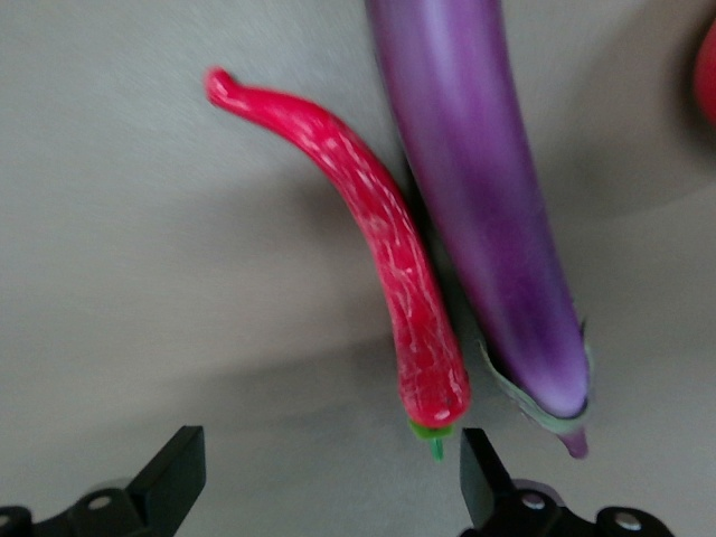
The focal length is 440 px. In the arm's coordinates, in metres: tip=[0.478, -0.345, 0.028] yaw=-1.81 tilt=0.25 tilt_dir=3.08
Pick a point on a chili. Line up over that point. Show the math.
Chili: at (380, 246)
Going straight down, the gripper lands at: (334, 386)
Offset right in the image ≈ 0.020 m
Offset up in the image ≈ 0.070 m
Image right, in the arm's axes = (cos(yaw), sin(yaw)) = (cos(-1.81), sin(-1.81)) = (-0.237, -0.972)
Image up, in the arm's axes = (-sin(yaw), cos(yaw)) = (0.972, -0.237)
Move = offset right × image right + offset up × image up = 0.020 × (-0.237, -0.972) + 0.070 × (0.972, -0.237) = (0.063, -0.036) m
New position = tip + move = (0.478, -0.345) + (0.063, -0.036) = (0.541, -0.381) m
Distance to move = √(0.063² + (-0.036)²) = 0.073 m
Lined up before moving (within 0.02 m)? 0.073 ≥ 0.02, so no
